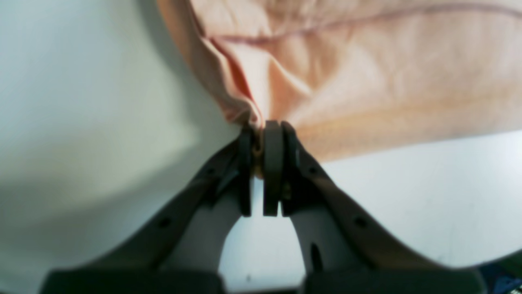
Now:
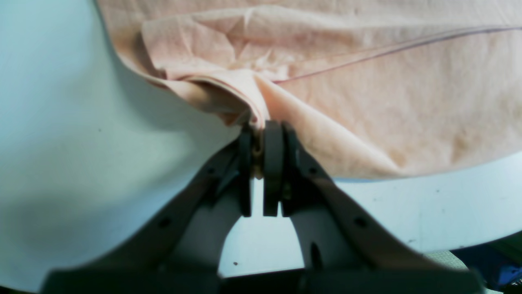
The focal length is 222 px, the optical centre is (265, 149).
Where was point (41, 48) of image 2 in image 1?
[22, 19]
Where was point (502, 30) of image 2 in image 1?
out of view
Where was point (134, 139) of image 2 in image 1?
[133, 133]
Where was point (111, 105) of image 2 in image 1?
[106, 93]
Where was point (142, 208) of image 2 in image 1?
[140, 215]
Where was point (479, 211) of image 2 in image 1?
[505, 226]
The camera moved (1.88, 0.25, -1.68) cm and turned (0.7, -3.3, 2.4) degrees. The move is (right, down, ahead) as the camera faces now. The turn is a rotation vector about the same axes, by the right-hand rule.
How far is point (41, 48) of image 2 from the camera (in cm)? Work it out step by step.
Match in image 1: (22, 19)
Lens distortion: too large to triangulate
Depth by eye ≈ 13.7 cm
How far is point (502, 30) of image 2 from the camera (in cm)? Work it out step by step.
Match in image 1: out of view, so can't triangulate
Depth by eye ≈ 12.4 cm
